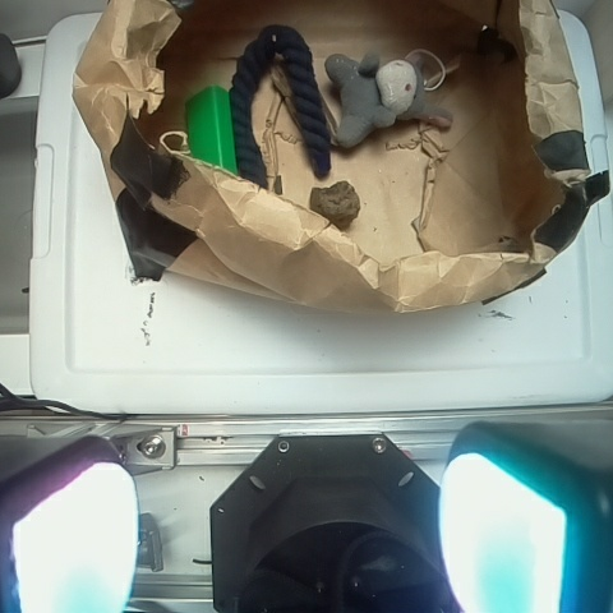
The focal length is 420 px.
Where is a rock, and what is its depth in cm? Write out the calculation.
Pixel: (335, 203)
Edges: (318, 187), (358, 215)
Span in pixels = sqrt((358 - 318)^2 + (215 - 187)^2) = 49 px
Actual span: about 3.1 cm
Distance = focal length * actual span / span in pixels = 420 * 3.1 / 49 = 26.6 cm
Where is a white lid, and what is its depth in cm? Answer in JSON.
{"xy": [322, 351], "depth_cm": 28.3}
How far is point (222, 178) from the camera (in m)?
0.168
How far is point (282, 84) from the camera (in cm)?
28.6
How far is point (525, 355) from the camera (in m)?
0.279
